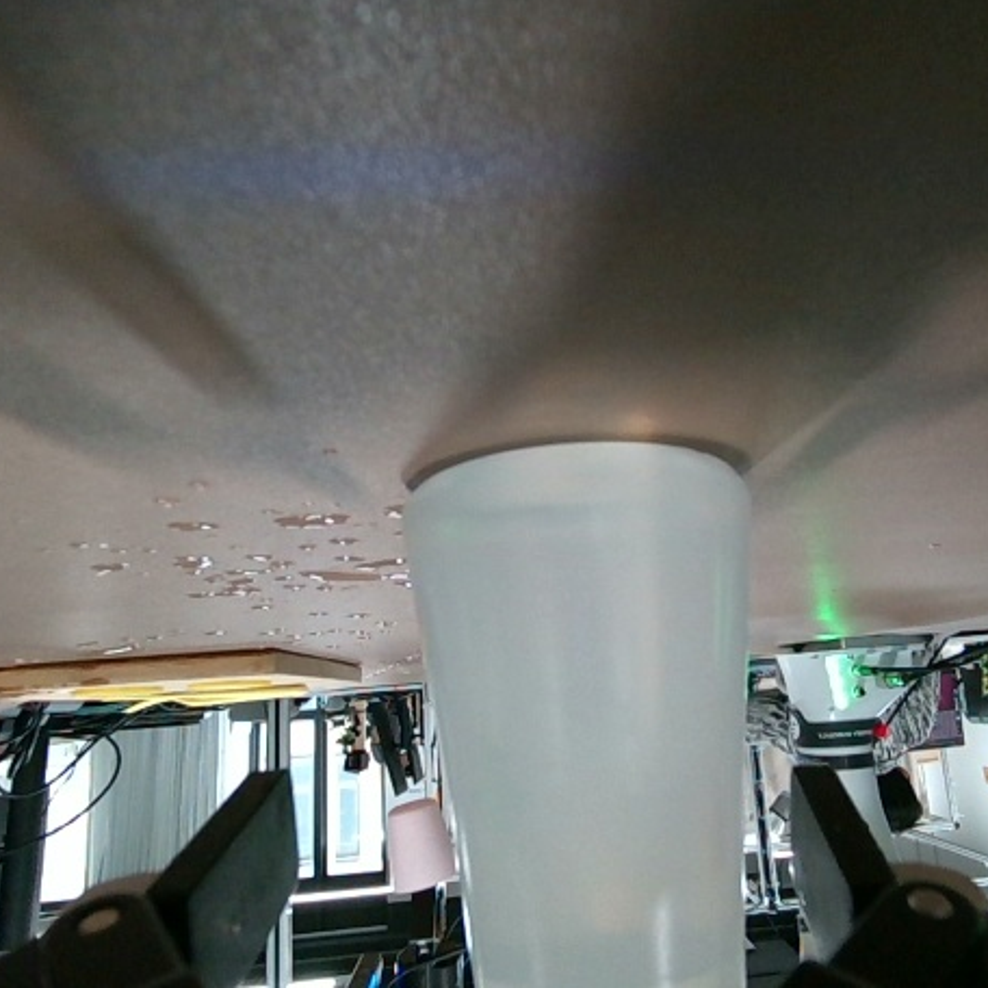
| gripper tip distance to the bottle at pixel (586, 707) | 33 mm |
